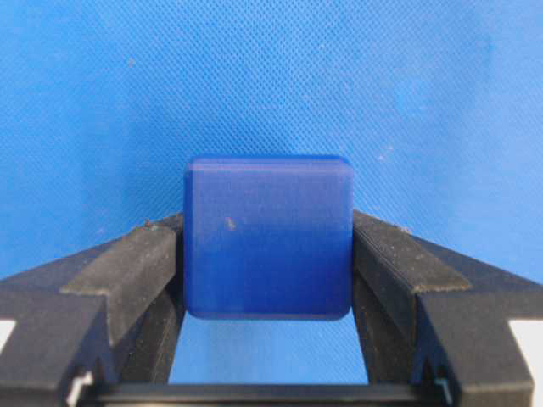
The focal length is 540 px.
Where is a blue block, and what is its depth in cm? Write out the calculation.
Position in the image: (268, 220)
Endpoints: (184, 237), (351, 237)
Apparent size = 351 - 184 = 167 px
True size ≈ 4.1 cm
Distance from the camera = focal length × true size / apparent size = 540 × 4.1 / 167 = 13.3 cm
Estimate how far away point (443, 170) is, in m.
0.176
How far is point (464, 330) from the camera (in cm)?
8.8
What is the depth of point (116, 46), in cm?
16.6
